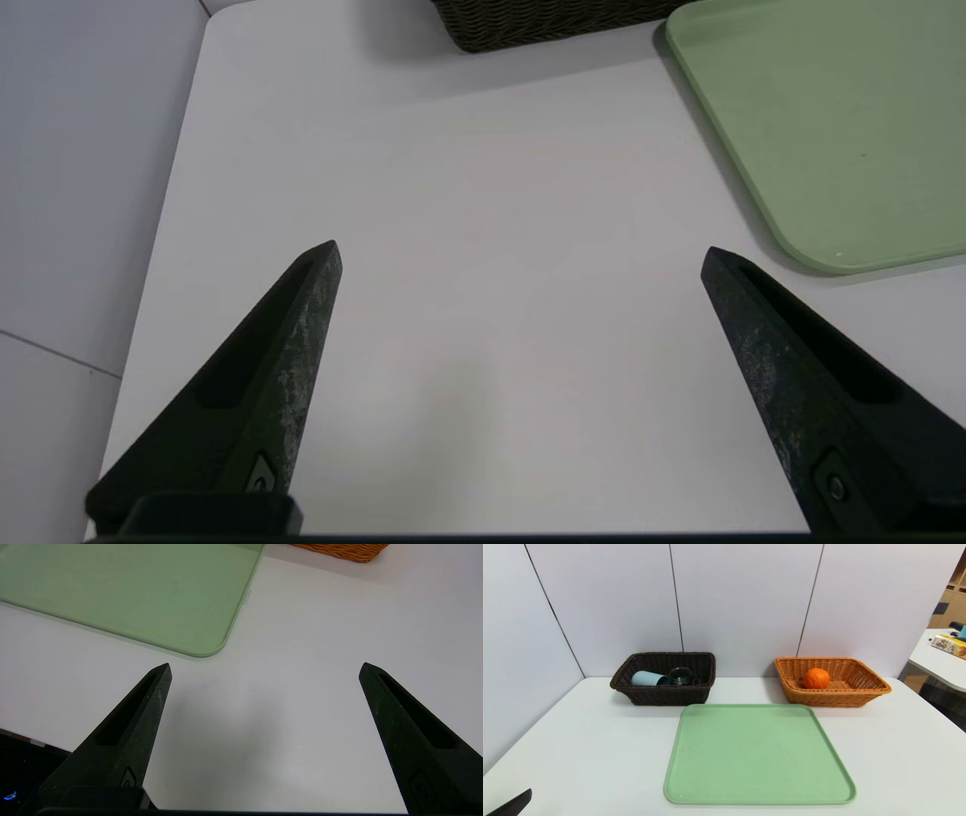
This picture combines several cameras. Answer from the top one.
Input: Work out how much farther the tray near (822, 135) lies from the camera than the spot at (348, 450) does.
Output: 2.6 inches behind.
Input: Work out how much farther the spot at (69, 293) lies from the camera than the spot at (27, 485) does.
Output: 1.7 inches behind.
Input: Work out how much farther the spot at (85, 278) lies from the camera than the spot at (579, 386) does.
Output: 1.7 inches behind.
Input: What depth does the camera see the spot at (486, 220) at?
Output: I'd estimate 13.4 inches.
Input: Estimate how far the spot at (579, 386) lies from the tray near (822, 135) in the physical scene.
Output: My estimate is 9.9 inches.
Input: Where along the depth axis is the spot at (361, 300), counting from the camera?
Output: 12.6 inches, roughly.
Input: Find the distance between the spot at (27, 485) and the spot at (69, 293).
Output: The distance is about 4.4 inches.
